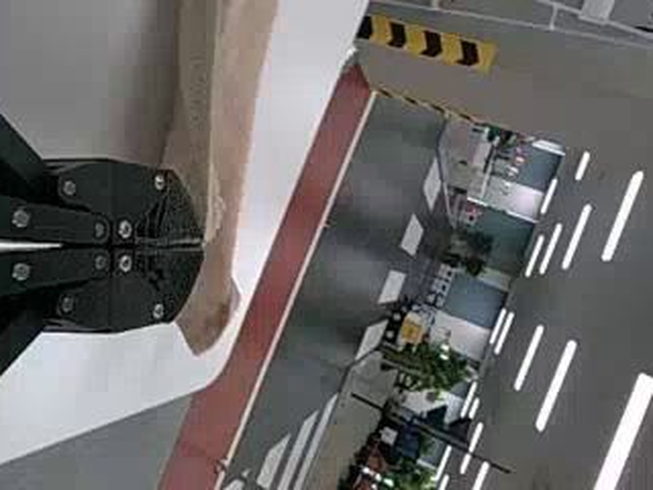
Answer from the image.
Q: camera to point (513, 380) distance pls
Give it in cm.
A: 871.8 centimetres
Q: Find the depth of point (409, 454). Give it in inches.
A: 511.2 inches
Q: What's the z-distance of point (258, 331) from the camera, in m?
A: 3.003 metres
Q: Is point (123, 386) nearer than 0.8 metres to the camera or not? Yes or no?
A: yes
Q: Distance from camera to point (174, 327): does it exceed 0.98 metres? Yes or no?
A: no
